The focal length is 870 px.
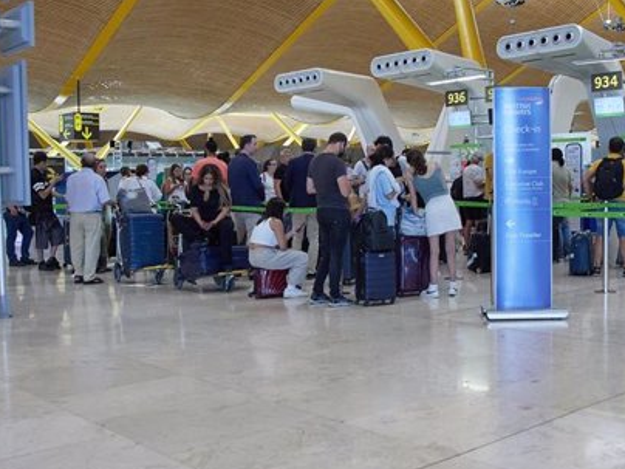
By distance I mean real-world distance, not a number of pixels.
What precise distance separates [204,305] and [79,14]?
2742cm

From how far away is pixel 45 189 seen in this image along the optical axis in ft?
42.5

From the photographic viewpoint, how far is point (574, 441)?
3.66 metres

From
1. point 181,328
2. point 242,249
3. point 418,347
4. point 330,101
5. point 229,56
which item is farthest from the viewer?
point 229,56

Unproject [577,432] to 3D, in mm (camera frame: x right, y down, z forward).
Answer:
(1175, 878, 3796)

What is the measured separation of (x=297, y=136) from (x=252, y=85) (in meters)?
18.9

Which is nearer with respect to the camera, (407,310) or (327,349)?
(327,349)

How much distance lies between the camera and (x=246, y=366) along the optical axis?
555 centimetres

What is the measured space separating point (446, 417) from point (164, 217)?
7259 mm

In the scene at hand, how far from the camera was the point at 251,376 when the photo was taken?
5216 millimetres

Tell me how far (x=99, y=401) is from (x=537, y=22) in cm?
3919

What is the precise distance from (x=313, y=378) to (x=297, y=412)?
2.59 ft

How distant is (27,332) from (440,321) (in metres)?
3.39

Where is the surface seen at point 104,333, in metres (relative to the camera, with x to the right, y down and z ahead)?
(-1.65, 0.79, 7.04)

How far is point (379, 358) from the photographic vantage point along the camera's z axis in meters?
5.66

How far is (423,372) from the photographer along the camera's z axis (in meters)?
5.18

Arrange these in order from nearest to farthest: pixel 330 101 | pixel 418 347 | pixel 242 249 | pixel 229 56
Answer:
pixel 418 347 < pixel 242 249 < pixel 330 101 < pixel 229 56

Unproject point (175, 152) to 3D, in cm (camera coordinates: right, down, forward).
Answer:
(-479, -288, 3094)

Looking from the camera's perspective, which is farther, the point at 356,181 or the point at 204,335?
the point at 356,181

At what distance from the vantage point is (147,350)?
6.23m

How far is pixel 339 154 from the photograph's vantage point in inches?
342

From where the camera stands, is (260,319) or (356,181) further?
(356,181)

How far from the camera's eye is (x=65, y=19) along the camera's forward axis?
33.7 meters
